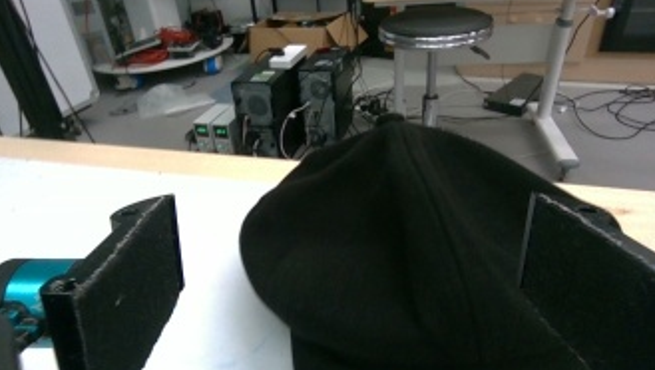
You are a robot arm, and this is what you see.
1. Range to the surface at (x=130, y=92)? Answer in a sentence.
The image puts the surface at (x=130, y=92) at a depth of 273.9 centimetres.
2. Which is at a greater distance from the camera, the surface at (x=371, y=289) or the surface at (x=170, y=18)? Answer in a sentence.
Between the surface at (x=170, y=18) and the surface at (x=371, y=289), the one that lies farther from the camera is the surface at (x=170, y=18).
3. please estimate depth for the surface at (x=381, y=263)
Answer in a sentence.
From the viewpoint of this photo, the surface at (x=381, y=263) is 22.0 centimetres away.
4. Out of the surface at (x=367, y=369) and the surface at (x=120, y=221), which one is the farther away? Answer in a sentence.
Between the surface at (x=367, y=369) and the surface at (x=120, y=221), the object deeper in the scene is the surface at (x=367, y=369).
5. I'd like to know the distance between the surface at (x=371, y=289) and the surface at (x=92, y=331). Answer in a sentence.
As the crow flies, the surface at (x=371, y=289) to the surface at (x=92, y=331) is 16.1 centimetres.
